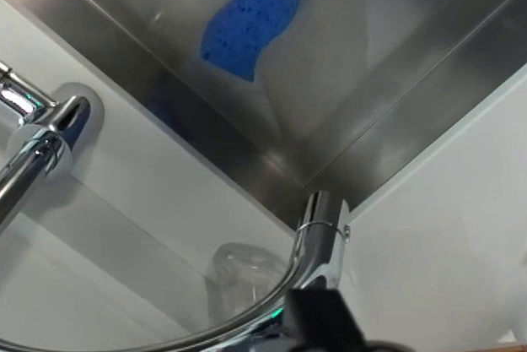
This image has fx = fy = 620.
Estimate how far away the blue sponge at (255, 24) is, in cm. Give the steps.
Real span ≈ 6.6 cm
Edges: (224, 5), (277, 37)
Apparent span = √((277 - 224)² + (37 - 5)²) = 62 px
Distance = focal length × real span / apparent span = 620 × 6.6 / 62 = 66.0 cm
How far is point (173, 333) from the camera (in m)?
0.597
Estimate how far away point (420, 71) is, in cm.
69.3
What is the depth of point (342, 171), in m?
0.765
